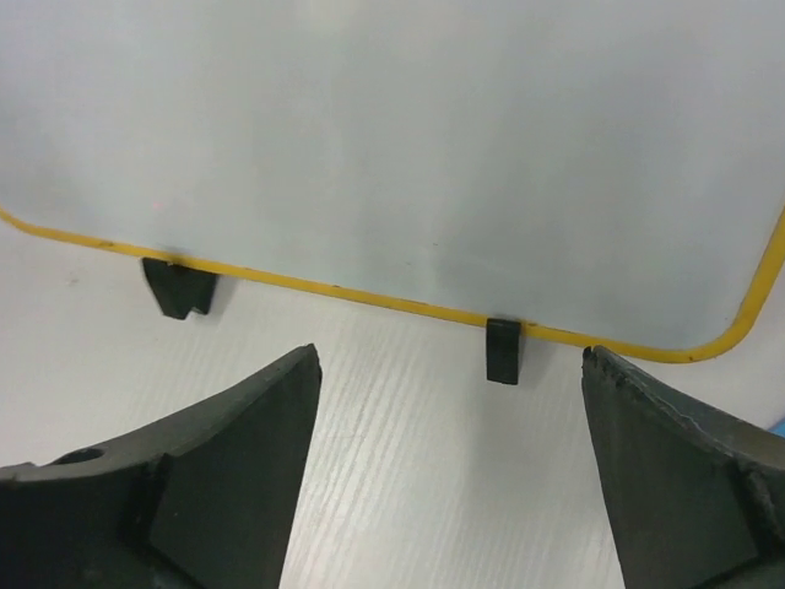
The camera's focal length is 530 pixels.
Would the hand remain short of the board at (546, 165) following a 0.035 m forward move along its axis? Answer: Yes.
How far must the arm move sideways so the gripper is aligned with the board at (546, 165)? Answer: 1.1 in to the right.
